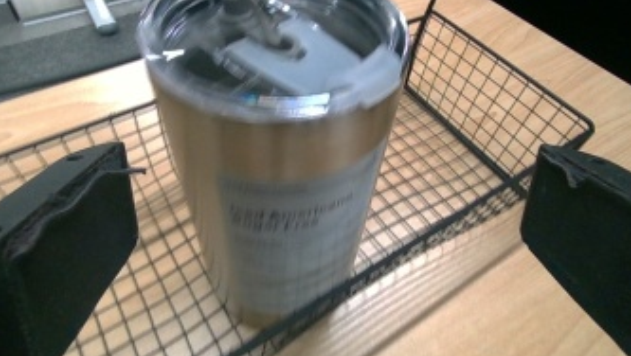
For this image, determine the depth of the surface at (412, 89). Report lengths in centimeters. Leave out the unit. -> 38.5
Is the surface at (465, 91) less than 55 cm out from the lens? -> Yes
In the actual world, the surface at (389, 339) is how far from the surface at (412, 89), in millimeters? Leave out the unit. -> 230
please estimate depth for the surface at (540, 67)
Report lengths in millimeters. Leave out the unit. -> 426
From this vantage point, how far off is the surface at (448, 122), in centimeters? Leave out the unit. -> 36.2
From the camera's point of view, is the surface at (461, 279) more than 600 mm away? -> No
